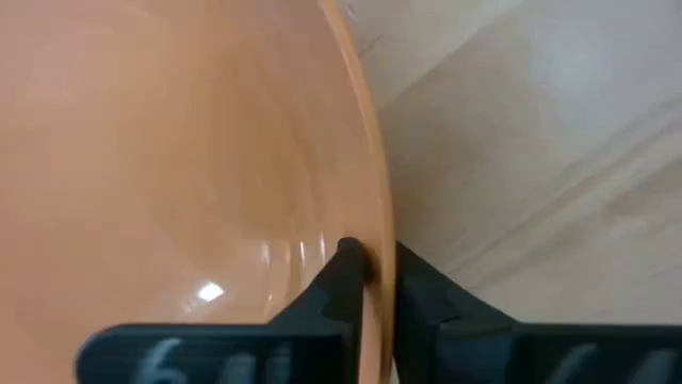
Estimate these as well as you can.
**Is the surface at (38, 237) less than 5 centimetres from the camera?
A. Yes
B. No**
B.

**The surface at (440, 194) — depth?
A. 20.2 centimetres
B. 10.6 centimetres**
B.

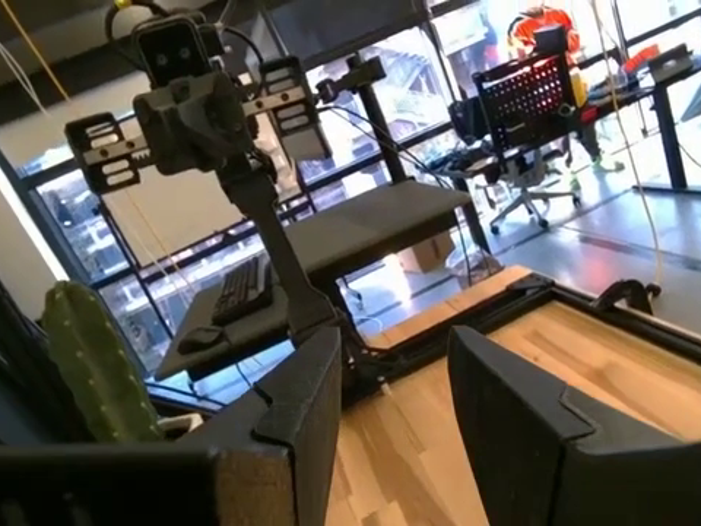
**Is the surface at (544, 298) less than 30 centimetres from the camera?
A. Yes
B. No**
B.

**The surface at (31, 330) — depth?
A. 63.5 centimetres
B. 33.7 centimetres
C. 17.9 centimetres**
A.

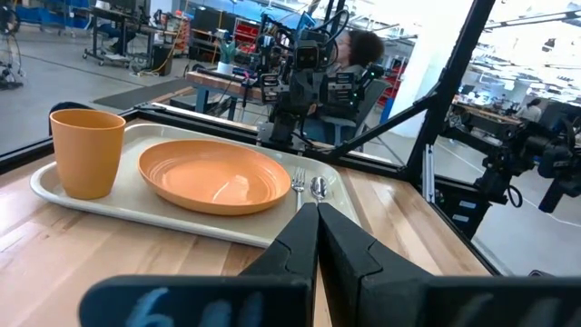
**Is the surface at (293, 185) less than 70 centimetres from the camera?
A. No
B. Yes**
B.

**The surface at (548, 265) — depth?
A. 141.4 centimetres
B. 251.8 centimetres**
B.

